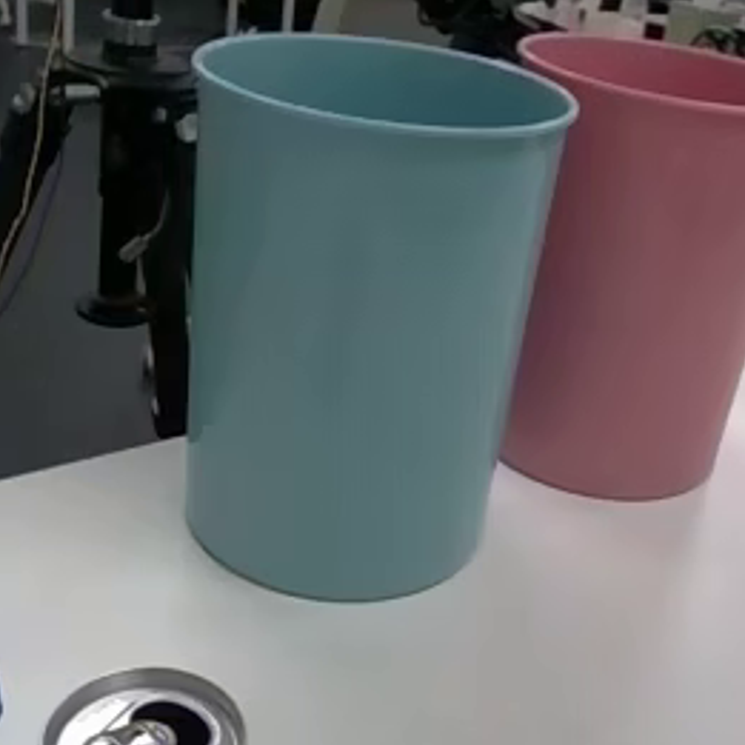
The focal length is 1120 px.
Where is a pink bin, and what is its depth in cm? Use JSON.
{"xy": [672, 209], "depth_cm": 53.8}
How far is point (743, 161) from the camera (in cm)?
53.4
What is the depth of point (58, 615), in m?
0.47
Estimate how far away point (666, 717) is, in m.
0.46
